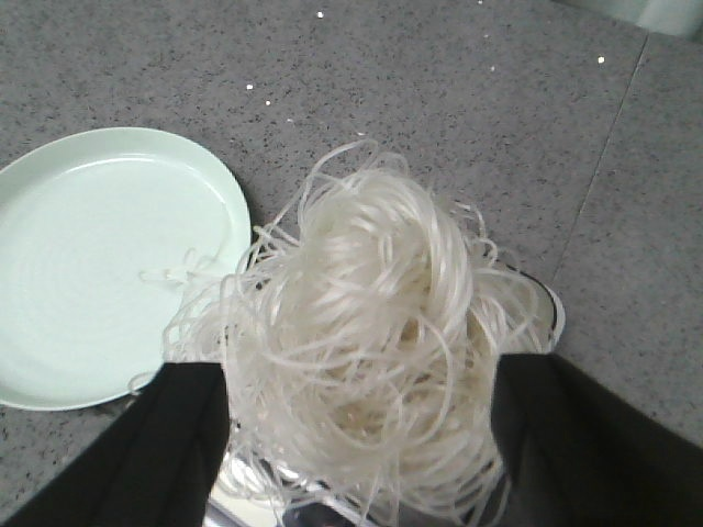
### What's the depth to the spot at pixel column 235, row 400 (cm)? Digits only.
23.0

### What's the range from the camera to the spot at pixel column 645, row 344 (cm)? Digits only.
31.3

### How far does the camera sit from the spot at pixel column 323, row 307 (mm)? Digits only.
210

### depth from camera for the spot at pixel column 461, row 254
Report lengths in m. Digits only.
0.218

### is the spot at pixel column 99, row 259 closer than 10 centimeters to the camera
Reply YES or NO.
NO

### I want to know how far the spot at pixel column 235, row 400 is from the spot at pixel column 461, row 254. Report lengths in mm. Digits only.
113

